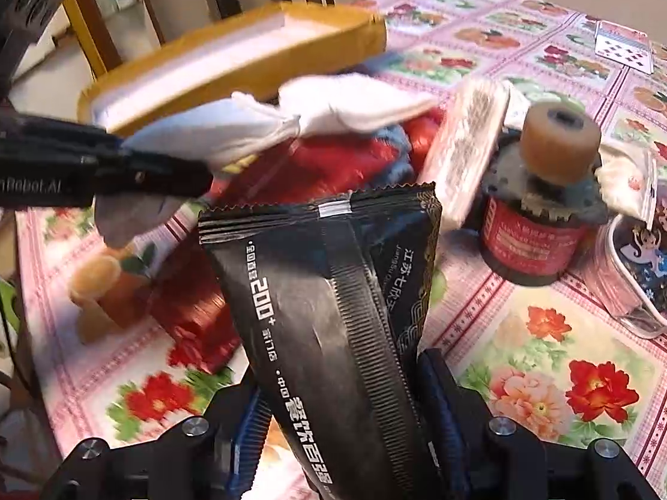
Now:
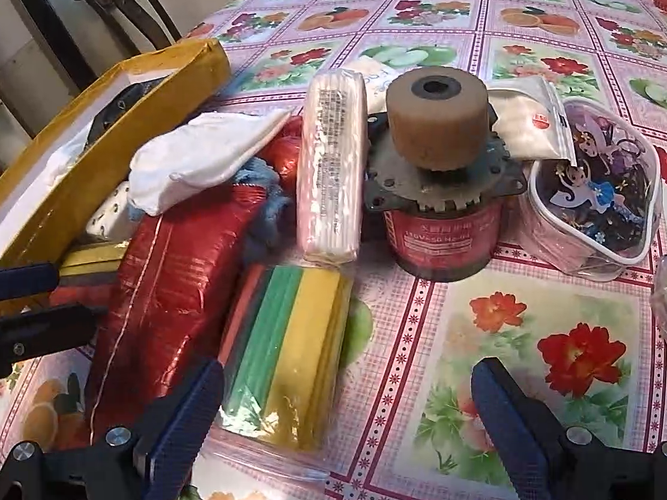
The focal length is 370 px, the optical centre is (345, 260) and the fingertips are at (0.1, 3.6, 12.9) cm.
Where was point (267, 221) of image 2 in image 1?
[389, 178]
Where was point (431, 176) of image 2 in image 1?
[537, 187]
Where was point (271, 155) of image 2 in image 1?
[408, 129]
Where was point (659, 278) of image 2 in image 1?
out of view
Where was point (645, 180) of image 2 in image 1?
out of view
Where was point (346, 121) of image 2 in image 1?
[487, 121]
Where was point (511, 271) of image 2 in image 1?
[569, 297]
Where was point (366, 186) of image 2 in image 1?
[486, 176]
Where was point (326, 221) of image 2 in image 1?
[448, 188]
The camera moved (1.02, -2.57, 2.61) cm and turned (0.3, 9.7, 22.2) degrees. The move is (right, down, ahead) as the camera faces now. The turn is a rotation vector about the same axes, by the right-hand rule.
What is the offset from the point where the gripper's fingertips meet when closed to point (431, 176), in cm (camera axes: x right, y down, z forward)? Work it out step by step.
In image 1: (537, 187)
Lens distortion: too large to triangulate
Depth by eye ≈ 13.3 cm
Right of the camera = (x - centre x) * depth / focal length = (431 - 345) * 13.3 / 370 = 3.1 cm
Down from the camera = (y - centre y) * depth / focal length = (176 - 260) * 13.3 / 370 = -3.0 cm
From the fingertips = (right, down, depth) - fingertips = (3.1, -3.0, 13.3) - (0.1, 3.6, 12.9) = (3.0, -6.6, 0.4) cm
Between the fingers? no
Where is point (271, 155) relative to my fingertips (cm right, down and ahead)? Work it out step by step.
In image 1: (408, 129)
Lens distortion: too large to triangulate
Depth by eye ≈ 19.5 cm
Right of the camera ≈ -4.1 cm
Down from the camera ≈ -5.8 cm
From the fingertips = (right, down, depth) - fingertips = (-4.1, -5.8, 19.5) - (0.1, 3.6, 12.9) = (-4.2, -9.4, 6.6) cm
Between the fingers? no
